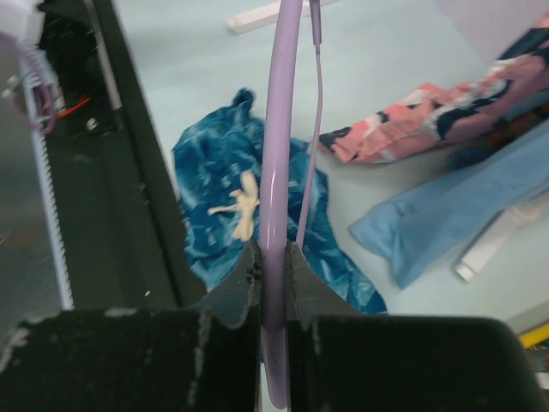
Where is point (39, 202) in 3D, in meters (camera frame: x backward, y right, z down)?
(-0.461, -0.333, -0.007)

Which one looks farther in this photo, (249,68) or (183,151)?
(249,68)

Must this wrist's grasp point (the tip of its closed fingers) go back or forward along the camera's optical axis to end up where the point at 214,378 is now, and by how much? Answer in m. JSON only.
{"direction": "back", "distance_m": 0.115}

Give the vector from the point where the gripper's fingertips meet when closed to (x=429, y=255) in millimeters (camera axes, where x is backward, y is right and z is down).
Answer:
(-235, 175, 38)

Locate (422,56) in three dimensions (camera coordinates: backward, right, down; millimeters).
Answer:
(-694, 301, -317)

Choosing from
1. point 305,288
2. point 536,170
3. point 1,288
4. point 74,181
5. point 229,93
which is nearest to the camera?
point 305,288

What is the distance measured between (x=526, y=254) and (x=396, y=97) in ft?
1.15

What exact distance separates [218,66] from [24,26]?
28.5cm

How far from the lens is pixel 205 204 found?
0.45 meters

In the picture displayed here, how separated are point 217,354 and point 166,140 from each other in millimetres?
538

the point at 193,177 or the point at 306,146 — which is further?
the point at 306,146

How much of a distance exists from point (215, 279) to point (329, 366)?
0.42 m

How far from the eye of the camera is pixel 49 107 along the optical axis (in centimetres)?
51.8

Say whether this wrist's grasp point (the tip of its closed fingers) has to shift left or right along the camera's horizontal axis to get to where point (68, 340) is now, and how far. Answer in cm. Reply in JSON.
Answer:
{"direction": "left", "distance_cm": 1.9}

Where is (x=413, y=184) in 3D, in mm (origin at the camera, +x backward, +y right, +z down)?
(-559, 225, -40)

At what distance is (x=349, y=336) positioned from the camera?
3.3cm

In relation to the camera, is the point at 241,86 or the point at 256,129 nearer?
the point at 256,129

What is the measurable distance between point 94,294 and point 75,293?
0.02 m

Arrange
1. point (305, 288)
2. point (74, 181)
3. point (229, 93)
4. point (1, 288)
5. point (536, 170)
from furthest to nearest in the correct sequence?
point (229, 93) > point (74, 181) > point (1, 288) > point (536, 170) > point (305, 288)

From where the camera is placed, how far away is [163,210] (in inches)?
19.29

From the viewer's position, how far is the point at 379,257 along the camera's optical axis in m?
0.50

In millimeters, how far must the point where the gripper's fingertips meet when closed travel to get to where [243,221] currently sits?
293

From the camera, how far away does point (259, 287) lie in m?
0.09

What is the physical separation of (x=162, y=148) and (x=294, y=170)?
0.21 m

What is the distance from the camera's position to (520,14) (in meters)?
0.63

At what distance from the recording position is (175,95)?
1.858 feet

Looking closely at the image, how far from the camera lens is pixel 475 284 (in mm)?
502
